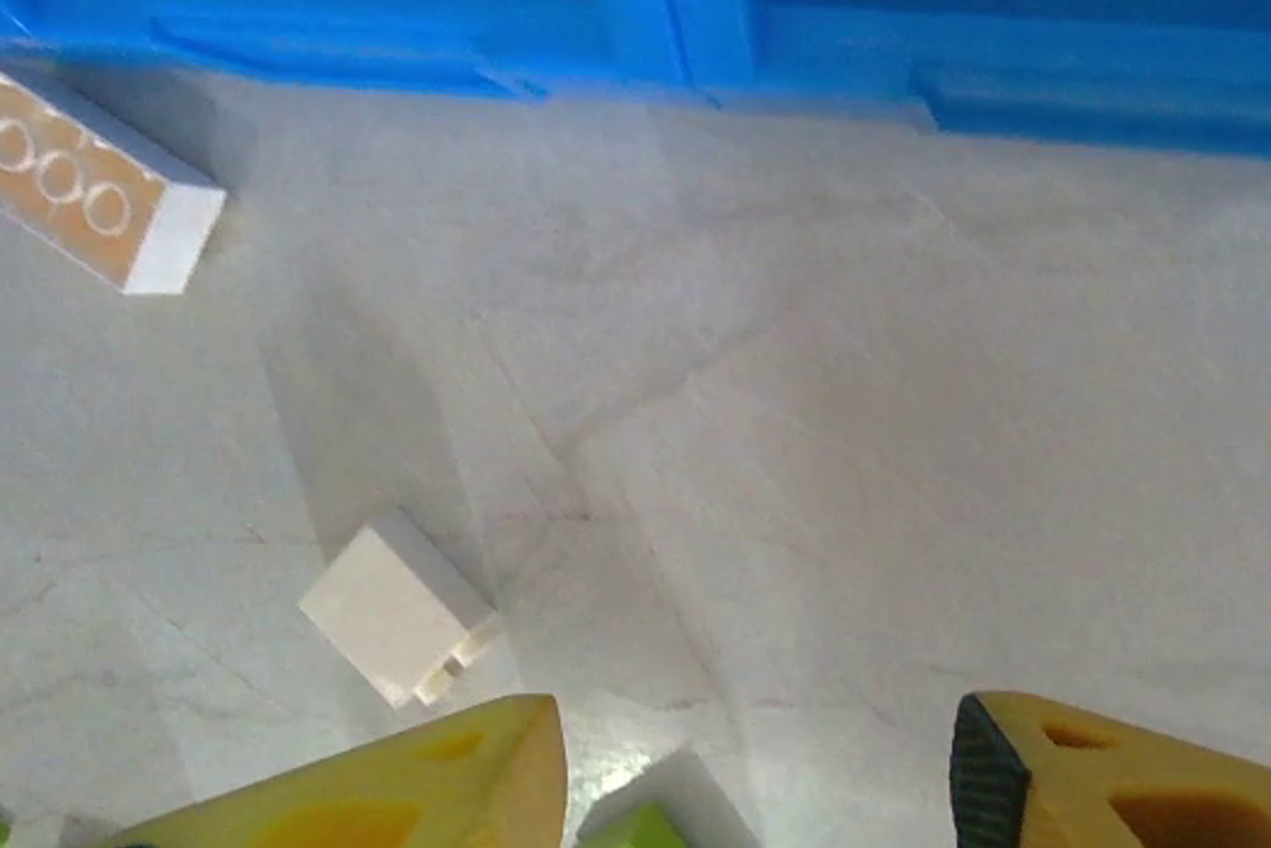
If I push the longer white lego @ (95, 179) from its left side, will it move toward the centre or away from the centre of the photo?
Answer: toward the centre
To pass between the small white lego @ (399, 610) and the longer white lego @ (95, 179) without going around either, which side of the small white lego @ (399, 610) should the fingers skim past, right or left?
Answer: left
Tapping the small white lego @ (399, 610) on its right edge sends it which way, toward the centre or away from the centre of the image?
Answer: away from the centre
